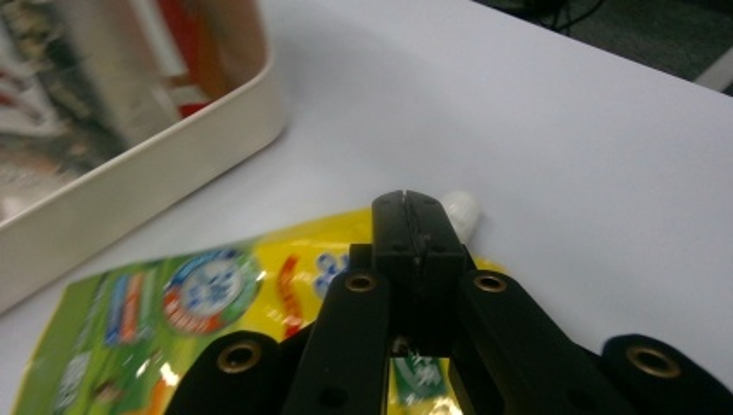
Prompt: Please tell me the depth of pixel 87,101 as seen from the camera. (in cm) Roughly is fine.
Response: That's 16cm.

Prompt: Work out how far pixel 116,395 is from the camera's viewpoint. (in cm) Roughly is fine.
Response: It's about 14cm away.

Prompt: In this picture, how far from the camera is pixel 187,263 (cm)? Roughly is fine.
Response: Approximately 17cm.

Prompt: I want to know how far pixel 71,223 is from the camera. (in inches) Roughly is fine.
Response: 7in or so.

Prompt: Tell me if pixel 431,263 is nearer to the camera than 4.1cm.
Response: No.

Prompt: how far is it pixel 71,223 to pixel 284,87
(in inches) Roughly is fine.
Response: Straight line: 6in.

